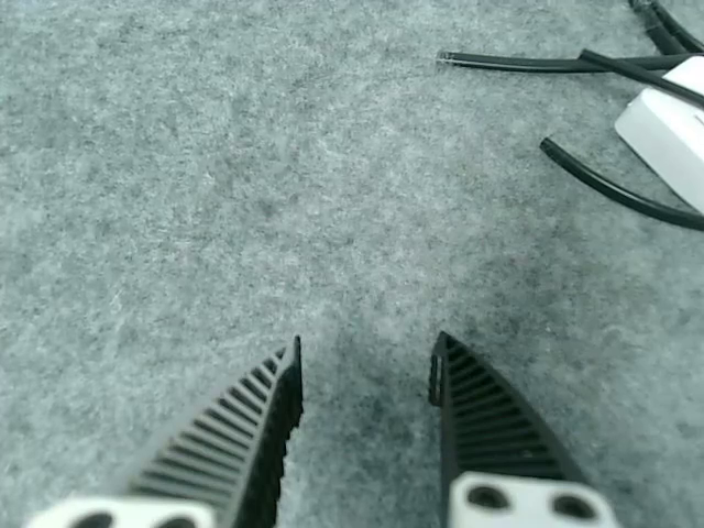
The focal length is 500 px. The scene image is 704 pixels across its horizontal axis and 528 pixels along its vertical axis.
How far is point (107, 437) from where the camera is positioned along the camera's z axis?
0.435ft

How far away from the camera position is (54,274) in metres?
0.143

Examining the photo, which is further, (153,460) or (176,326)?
(176,326)

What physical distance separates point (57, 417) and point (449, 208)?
0.124 meters

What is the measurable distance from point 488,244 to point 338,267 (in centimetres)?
4.6

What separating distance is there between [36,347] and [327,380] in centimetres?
8.0

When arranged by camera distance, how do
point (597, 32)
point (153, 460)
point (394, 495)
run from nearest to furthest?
point (153, 460) < point (394, 495) < point (597, 32)

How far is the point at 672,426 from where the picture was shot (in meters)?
0.137

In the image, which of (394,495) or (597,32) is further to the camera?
(597,32)

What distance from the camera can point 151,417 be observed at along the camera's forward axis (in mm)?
134

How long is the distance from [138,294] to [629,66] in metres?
0.158

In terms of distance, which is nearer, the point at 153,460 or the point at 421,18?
the point at 153,460

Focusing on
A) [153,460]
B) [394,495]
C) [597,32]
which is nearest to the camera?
[153,460]

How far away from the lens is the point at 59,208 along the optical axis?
14.8 centimetres

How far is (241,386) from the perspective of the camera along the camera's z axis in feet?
0.336

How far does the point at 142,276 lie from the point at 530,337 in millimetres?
112

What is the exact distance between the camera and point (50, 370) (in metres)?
0.137

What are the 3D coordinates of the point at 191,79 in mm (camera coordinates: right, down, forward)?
(-48, -57, 160)

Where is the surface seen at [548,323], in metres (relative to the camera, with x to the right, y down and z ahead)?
(0.059, 0.019, 0.144)

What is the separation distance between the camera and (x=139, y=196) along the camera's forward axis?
0.503ft

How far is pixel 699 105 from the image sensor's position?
0.139 meters

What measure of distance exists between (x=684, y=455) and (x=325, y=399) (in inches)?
3.90

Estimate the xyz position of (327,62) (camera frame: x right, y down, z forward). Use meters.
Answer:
(-0.005, -0.064, 0.163)
